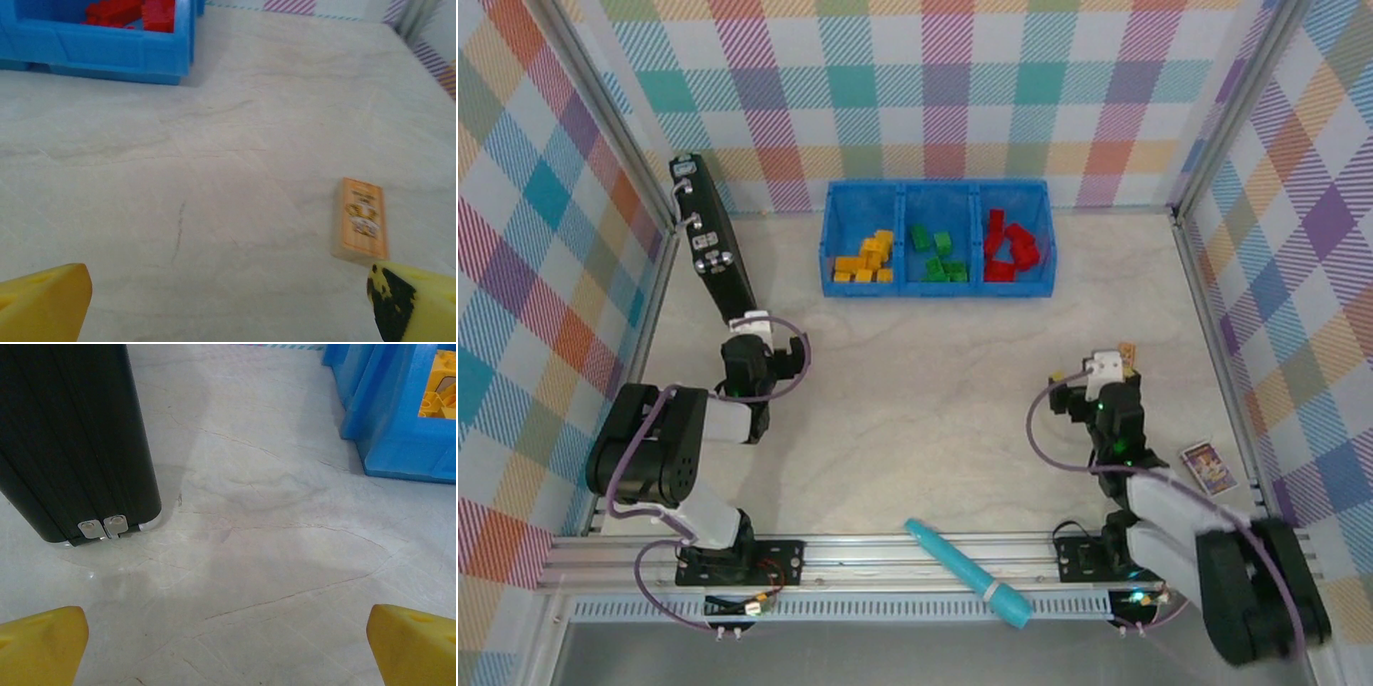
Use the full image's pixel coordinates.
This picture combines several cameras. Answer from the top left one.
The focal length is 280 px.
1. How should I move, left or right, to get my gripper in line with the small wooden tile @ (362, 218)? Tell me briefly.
My answer: right.
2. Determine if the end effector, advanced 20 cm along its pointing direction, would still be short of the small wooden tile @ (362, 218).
No
